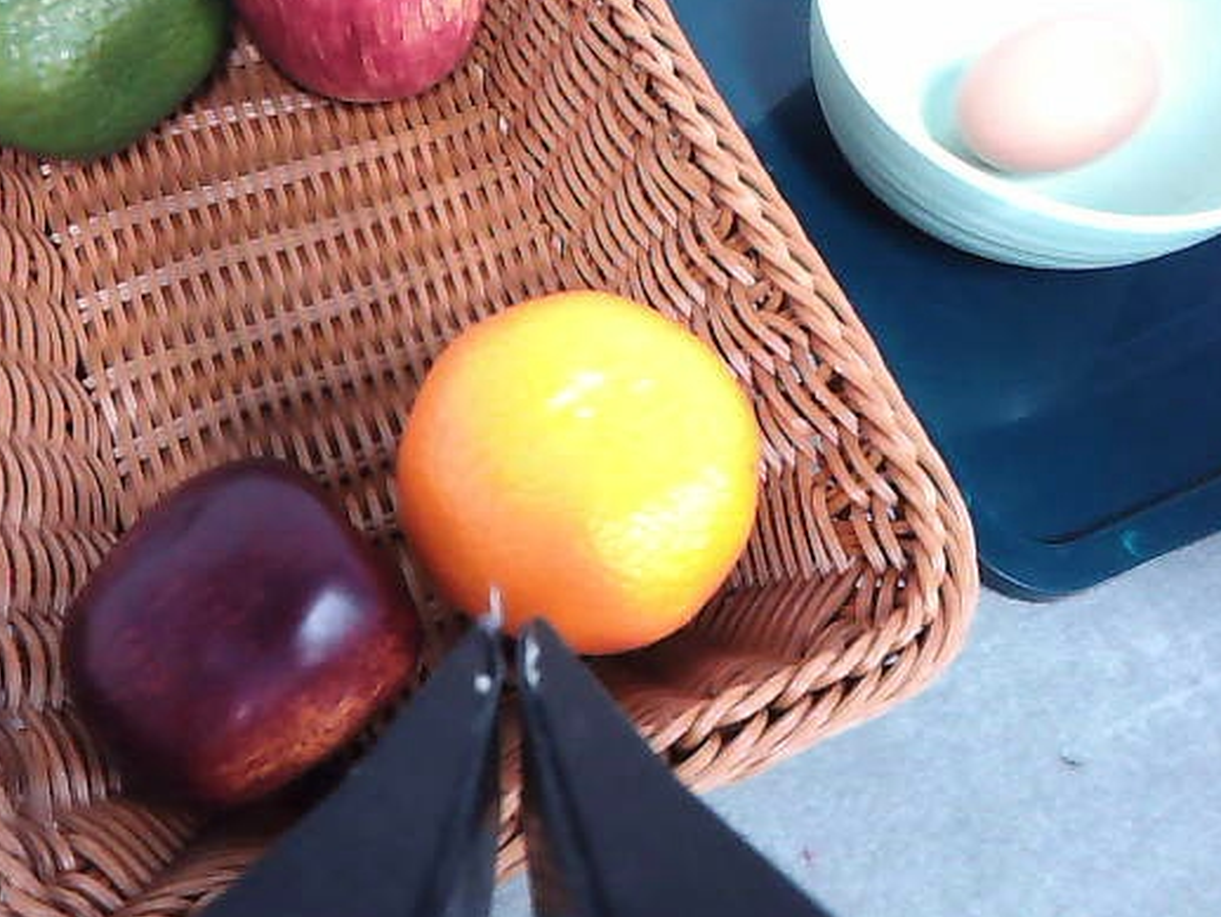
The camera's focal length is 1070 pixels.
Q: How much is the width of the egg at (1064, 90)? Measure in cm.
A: 5.9 centimeters
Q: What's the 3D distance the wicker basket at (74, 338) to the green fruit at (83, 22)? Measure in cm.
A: 7.7 centimeters
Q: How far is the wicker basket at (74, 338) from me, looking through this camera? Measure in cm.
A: 27.3 centimeters
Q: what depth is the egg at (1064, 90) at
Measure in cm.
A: 32.0 centimeters
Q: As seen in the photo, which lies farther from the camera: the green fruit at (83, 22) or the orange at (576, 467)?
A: The green fruit
